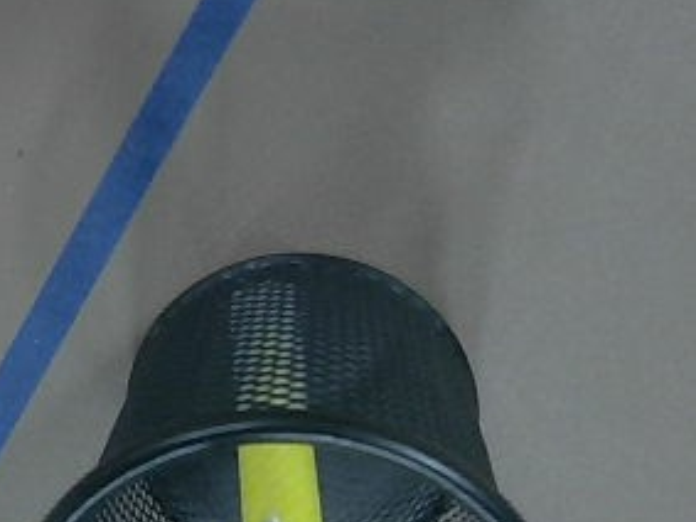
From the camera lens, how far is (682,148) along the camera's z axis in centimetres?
25.0

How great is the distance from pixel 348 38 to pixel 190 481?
108mm

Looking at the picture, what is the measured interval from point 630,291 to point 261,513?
4.13 inches

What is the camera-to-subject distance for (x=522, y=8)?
24.1 cm

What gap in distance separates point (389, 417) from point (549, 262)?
8.7 centimetres

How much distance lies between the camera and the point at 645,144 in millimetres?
250

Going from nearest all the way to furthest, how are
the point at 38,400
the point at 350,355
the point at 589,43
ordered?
the point at 350,355 → the point at 589,43 → the point at 38,400

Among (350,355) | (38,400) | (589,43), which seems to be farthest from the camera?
(38,400)

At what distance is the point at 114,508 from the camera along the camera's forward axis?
0.235 metres

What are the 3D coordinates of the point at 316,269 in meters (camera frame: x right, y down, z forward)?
(-0.007, 0.002, 0.253)

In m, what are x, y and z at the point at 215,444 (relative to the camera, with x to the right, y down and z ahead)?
(-0.019, 0.027, 0.166)

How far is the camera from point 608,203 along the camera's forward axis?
0.832 feet

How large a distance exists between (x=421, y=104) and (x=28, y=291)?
9.8 centimetres

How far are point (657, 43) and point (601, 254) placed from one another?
0.047 m

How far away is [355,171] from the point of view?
25.1 cm

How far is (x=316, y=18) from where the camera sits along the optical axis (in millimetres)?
241

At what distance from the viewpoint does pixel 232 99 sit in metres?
0.246

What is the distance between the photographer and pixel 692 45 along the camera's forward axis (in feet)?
0.801

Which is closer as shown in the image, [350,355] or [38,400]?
[350,355]

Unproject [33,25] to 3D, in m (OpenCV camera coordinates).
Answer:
(-0.067, -0.050, 0.240)

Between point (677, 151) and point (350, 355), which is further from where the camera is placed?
point (677, 151)
